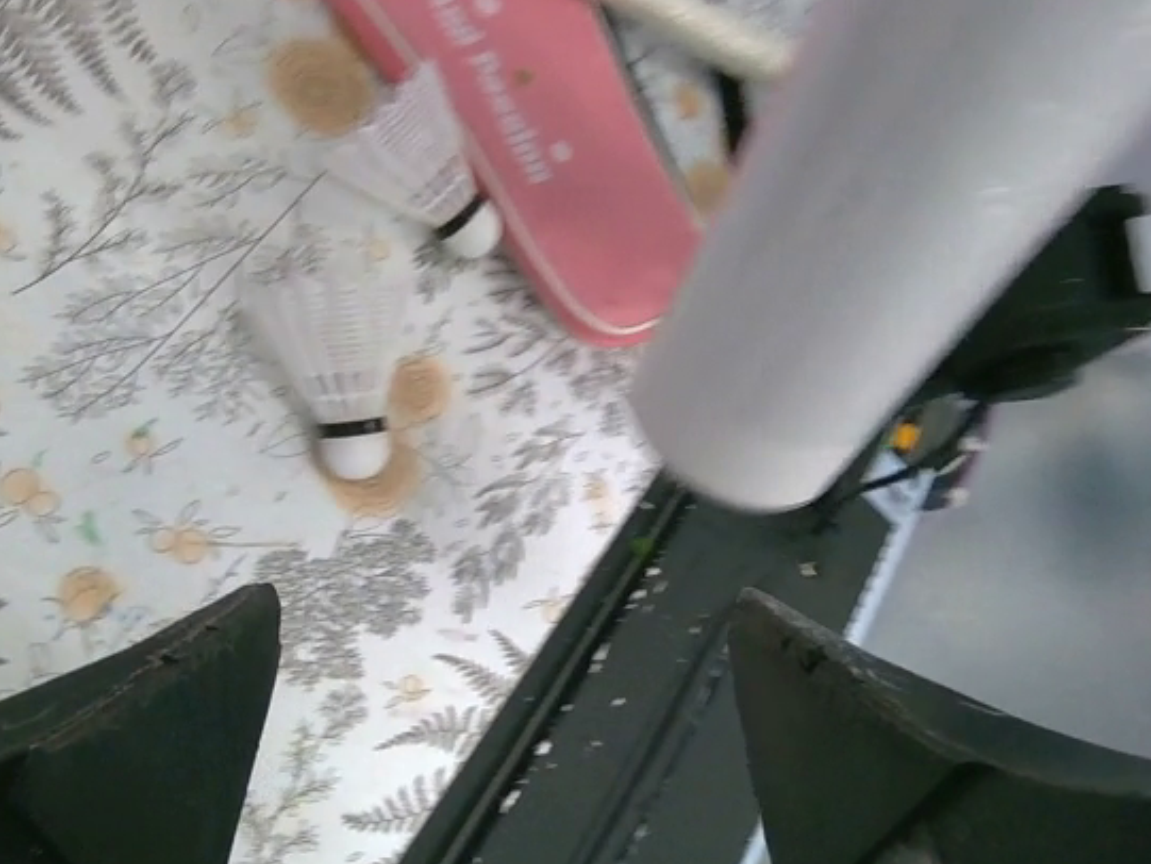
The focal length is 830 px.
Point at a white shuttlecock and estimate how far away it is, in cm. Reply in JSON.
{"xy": [405, 160], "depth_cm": 33.2}
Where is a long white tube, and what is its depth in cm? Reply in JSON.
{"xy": [943, 120], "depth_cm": 14.5}
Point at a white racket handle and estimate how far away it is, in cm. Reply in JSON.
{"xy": [692, 18], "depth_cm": 43.1}
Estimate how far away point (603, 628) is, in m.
0.383
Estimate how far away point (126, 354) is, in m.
0.311
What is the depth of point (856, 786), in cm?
9.3
